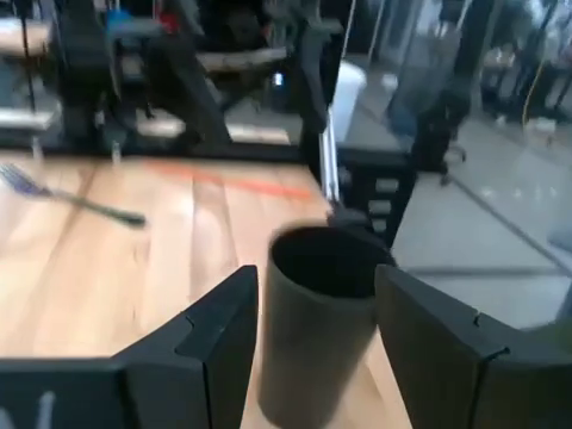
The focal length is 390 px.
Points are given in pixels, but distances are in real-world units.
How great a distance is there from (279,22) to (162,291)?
25.8 centimetres

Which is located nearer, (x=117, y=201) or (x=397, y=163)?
(x=117, y=201)

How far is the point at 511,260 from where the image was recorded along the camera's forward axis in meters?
2.13

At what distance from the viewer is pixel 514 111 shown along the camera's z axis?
411.7 centimetres

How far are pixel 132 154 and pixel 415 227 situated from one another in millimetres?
1964

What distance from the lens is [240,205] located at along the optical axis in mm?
545

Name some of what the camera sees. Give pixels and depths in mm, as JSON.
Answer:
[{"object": "cup", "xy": [310, 312], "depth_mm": 205}, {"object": "fork", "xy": [67, 196], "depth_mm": 493}]

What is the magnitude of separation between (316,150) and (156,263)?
1.230 feet

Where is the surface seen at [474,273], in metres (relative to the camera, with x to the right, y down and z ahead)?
(0.957, 0.299, 1.949)

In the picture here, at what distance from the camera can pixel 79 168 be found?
56.4cm

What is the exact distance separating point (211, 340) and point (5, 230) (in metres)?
0.45

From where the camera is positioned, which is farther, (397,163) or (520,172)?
(520,172)

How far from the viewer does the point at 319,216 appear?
1.834 ft

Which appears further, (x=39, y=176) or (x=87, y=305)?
(x=39, y=176)

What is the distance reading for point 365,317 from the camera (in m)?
0.21

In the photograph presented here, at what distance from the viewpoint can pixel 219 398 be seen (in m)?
0.07

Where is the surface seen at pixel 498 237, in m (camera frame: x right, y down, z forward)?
(1.299, 0.142, 2.348)

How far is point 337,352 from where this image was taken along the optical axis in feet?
0.72
